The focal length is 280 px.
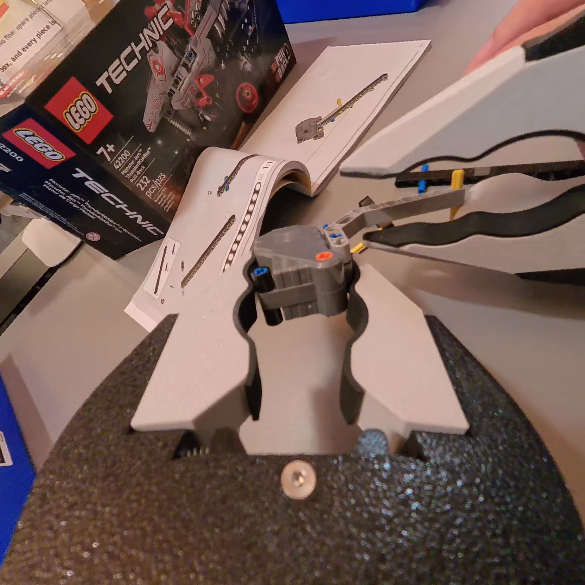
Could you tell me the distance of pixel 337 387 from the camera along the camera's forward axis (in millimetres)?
171

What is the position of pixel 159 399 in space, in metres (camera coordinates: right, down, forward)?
(-0.031, 0.025, 0.069)

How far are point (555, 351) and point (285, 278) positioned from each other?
140 mm

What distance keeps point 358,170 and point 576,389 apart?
141 mm

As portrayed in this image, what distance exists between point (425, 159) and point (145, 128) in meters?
0.238

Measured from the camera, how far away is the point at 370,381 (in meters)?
0.072

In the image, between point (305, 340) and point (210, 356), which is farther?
point (305, 340)

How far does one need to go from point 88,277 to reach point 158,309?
13.4cm

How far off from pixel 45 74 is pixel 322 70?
0.257m

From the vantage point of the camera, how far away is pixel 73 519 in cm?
5.0

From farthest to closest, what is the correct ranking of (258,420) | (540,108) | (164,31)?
(164,31)
(258,420)
(540,108)

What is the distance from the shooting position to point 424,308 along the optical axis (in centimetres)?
16.9

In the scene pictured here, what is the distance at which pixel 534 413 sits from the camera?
130 mm

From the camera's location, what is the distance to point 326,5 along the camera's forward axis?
13.56 inches

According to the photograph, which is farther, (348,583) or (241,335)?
(241,335)

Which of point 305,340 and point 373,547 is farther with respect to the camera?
point 305,340

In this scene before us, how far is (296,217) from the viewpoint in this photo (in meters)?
0.241

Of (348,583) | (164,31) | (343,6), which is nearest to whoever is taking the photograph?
(348,583)

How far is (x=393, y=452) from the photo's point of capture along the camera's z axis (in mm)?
67

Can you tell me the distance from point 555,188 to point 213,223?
21.5 cm

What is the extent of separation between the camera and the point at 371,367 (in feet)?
0.249

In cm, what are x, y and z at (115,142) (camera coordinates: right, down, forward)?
(-13.9, -11.7, 22.4)

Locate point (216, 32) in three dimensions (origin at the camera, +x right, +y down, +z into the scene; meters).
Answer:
(-0.070, -0.239, 0.257)
